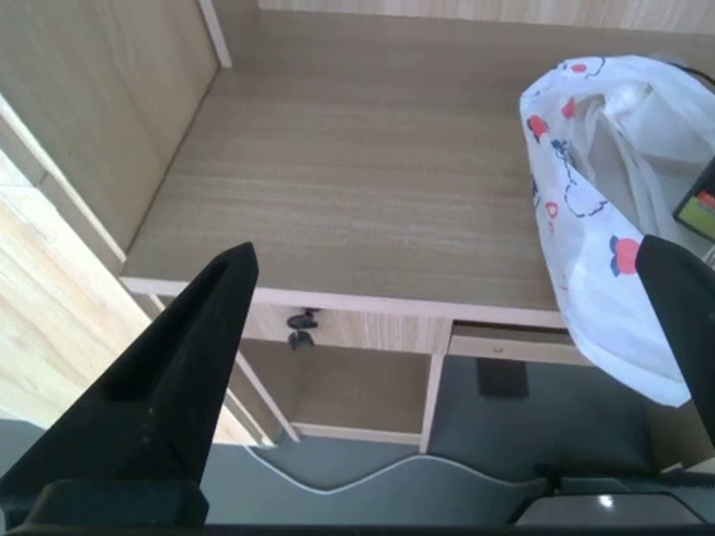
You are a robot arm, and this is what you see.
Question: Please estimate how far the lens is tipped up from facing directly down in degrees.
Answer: 34°.

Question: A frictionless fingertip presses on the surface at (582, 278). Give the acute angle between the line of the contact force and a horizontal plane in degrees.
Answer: 24°.

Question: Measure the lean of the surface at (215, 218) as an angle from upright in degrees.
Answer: 90°.

